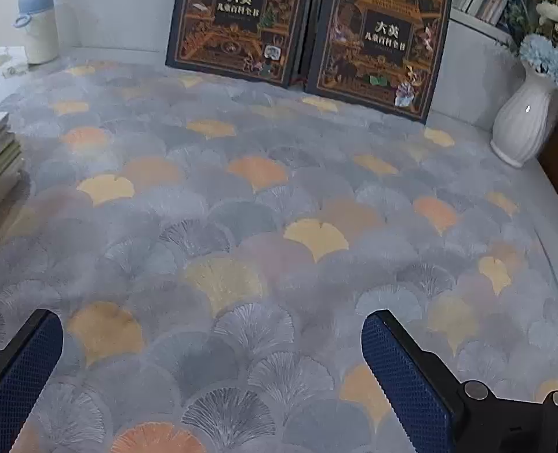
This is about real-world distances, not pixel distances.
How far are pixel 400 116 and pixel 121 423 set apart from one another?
52.8cm

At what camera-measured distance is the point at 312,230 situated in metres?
0.311

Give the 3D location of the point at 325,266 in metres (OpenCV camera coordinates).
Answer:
(0.038, 0.032, 0.286)

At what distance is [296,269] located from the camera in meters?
0.279

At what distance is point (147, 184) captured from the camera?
0.311 metres

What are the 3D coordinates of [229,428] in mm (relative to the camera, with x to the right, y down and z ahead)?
(-25, 121, 187)

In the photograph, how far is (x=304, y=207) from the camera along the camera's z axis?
329 mm

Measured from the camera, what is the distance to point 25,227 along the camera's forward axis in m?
0.246

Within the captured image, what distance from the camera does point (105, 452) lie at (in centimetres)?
15.7

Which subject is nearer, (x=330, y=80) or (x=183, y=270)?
(x=183, y=270)

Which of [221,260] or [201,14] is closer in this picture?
[221,260]

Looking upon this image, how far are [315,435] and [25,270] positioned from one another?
23.9 cm

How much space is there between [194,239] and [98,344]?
114mm

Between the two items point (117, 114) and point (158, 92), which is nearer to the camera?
point (117, 114)

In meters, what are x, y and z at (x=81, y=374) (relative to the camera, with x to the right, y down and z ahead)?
(-0.119, 0.096, 0.185)

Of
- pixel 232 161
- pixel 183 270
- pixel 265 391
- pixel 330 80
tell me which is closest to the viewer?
pixel 265 391

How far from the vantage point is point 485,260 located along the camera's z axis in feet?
1.067

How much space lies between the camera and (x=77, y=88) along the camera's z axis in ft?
1.400

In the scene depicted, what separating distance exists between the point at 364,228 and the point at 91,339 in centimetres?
24.6

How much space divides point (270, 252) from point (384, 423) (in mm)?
158

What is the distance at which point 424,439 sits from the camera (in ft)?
0.238

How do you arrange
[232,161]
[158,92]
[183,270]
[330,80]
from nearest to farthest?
[183,270] → [232,161] → [158,92] → [330,80]

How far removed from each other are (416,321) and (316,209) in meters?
0.136
